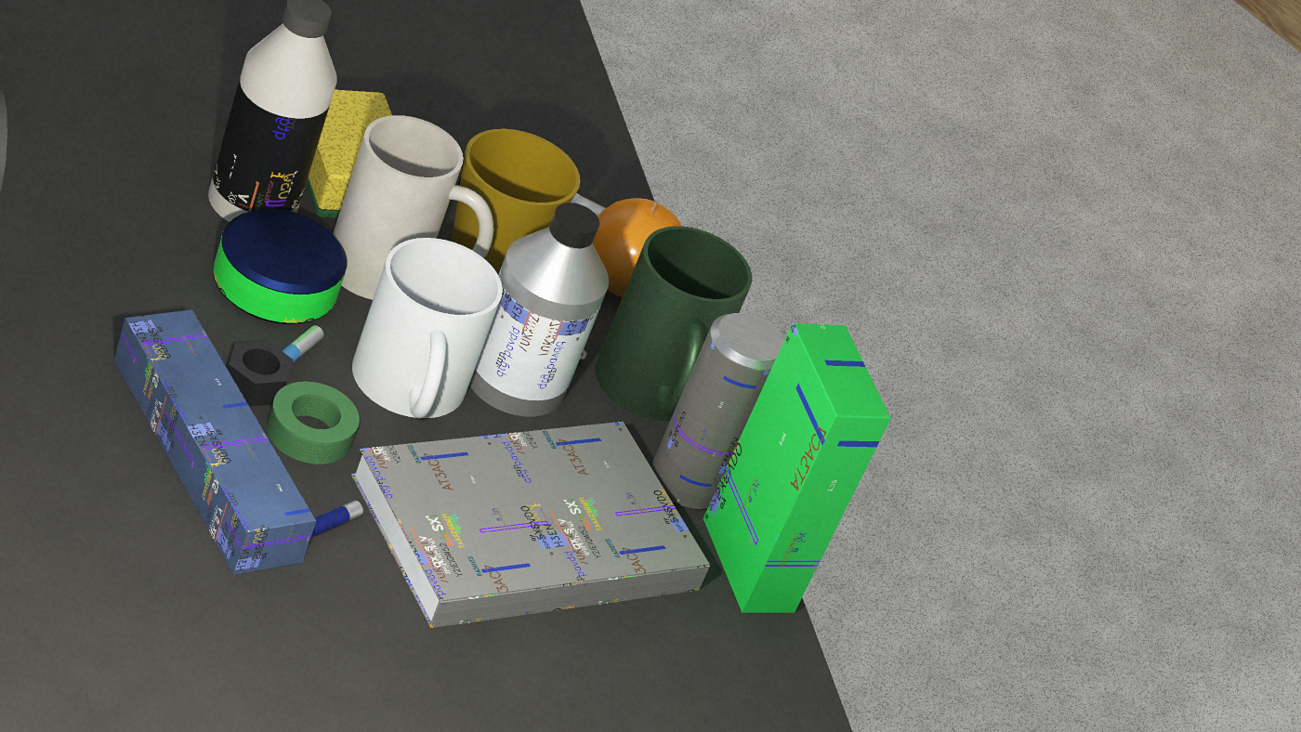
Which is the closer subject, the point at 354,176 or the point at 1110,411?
the point at 354,176

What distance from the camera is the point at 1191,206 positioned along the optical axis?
3701 mm

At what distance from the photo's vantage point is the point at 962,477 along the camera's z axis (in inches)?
123.72

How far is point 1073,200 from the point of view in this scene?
3.625 meters

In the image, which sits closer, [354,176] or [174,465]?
[174,465]

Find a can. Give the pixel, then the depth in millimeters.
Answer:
(716, 407), 1857 millimeters

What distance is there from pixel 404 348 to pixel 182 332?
0.141 m

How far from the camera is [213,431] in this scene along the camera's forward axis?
1.773m

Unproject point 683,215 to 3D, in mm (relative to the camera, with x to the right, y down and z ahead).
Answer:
(38, -172, 3340)

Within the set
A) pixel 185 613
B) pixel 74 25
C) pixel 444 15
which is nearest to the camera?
pixel 185 613

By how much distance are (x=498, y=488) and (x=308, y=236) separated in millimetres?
238

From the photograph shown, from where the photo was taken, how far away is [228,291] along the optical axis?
6.296 ft

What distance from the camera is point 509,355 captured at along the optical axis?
1.903 meters

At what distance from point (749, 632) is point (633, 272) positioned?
0.858 ft

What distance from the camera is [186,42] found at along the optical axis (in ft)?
6.980

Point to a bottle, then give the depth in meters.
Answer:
(276, 116), 1.929 meters

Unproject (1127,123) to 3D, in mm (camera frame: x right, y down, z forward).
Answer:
(624, -318, 3806)

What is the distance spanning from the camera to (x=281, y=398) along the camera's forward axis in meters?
1.844

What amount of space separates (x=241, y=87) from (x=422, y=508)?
13.10 inches
